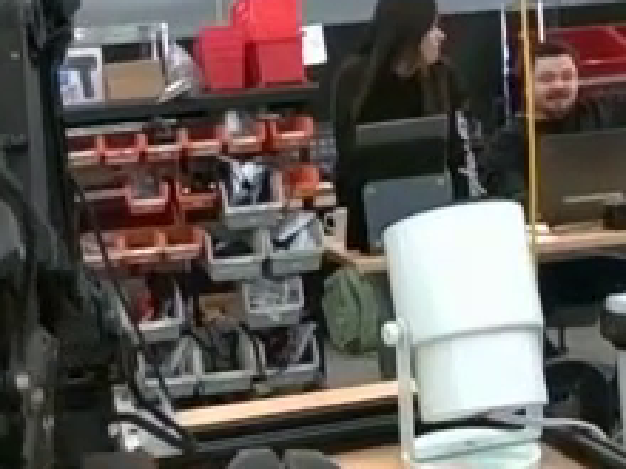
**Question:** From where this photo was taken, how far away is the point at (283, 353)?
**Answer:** roughly 2.40m

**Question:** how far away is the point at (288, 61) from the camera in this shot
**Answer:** roughly 2.40m

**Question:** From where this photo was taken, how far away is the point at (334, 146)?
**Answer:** roughly 2.49m

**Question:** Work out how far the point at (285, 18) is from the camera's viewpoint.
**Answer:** roughly 2.41m

